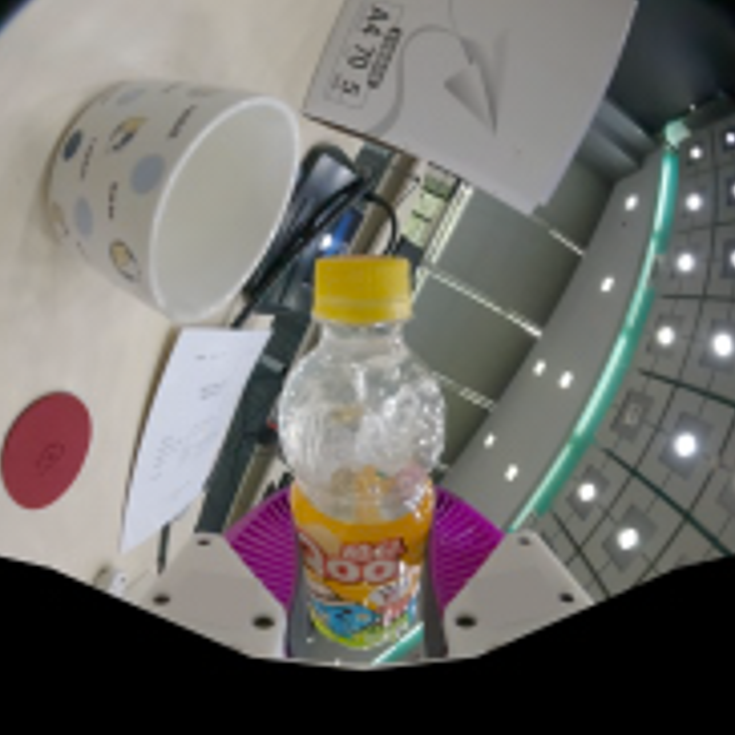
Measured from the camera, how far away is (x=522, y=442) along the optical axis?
391.6 cm

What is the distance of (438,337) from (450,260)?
1.14 meters

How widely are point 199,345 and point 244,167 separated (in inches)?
7.47

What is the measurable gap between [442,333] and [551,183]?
16.344 ft

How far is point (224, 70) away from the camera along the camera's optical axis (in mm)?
135

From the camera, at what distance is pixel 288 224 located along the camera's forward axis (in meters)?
0.34

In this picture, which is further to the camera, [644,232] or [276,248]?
[644,232]

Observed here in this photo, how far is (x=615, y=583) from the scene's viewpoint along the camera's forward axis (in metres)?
1.50

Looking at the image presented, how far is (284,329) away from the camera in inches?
67.92

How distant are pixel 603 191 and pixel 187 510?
19.302 feet

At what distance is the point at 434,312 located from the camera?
16.419 feet

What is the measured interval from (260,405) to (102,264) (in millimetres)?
1936

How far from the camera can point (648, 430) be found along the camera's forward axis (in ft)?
6.53

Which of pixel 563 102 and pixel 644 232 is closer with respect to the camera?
pixel 563 102

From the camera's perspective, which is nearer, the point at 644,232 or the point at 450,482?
the point at 644,232

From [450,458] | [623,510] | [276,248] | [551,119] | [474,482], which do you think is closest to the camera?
[551,119]

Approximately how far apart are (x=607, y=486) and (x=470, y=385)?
10.595 feet

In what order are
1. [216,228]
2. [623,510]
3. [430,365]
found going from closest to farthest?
[216,228] → [623,510] → [430,365]

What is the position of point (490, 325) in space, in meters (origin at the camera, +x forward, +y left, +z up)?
(4.941, -1.807, 0.609)

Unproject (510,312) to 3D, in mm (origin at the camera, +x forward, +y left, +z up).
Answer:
(4823, -2096, 779)

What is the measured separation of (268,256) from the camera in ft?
1.12

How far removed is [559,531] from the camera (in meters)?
2.49

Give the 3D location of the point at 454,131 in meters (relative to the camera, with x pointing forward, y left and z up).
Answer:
(0.222, -0.068, 0.181)
